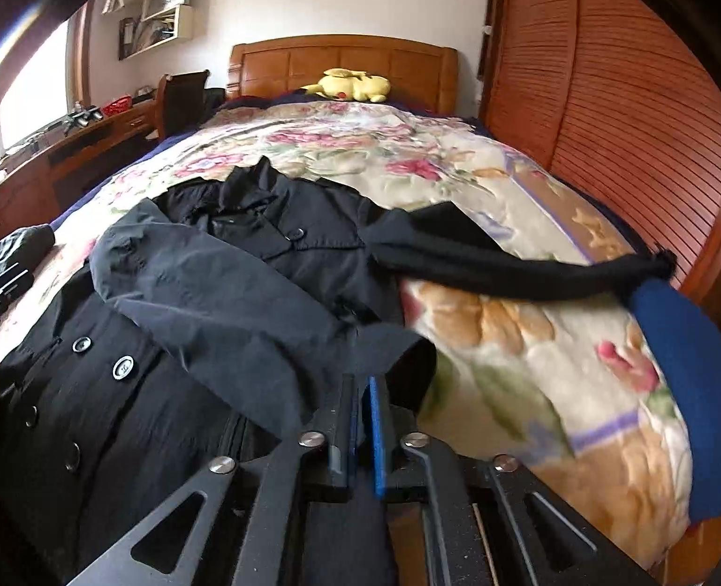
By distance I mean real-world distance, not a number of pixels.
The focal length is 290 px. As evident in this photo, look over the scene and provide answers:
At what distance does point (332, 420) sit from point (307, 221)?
315 millimetres

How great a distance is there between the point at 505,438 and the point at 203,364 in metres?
0.23

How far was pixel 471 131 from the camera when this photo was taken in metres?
1.14

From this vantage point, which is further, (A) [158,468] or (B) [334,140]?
(B) [334,140]

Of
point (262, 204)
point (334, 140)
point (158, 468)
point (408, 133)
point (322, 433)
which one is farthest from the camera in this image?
point (408, 133)

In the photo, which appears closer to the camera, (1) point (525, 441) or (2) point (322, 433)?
(2) point (322, 433)

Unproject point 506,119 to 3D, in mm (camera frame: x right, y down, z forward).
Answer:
(688, -840, 1066)

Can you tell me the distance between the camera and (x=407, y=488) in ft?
0.19

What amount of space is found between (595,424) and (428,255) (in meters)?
0.23

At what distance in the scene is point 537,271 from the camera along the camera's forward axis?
0.27 m

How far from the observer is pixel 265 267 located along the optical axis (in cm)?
26.5

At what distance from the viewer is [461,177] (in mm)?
586

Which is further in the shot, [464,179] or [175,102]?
[175,102]

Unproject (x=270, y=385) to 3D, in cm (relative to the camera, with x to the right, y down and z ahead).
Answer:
(-5.7, 5.8, 17.0)

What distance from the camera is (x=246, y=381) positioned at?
173mm

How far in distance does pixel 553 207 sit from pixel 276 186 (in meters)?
0.52

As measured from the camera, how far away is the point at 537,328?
264 mm

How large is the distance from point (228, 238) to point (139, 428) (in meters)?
0.26

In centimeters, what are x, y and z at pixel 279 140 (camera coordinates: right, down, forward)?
(-26.0, -49.7, 81.5)

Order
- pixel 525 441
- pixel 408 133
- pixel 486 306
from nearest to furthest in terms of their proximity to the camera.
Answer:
pixel 525 441, pixel 486 306, pixel 408 133

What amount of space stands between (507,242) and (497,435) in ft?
1.01

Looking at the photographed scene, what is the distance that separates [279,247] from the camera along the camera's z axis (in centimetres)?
32.7

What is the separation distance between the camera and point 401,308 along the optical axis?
0.27 meters
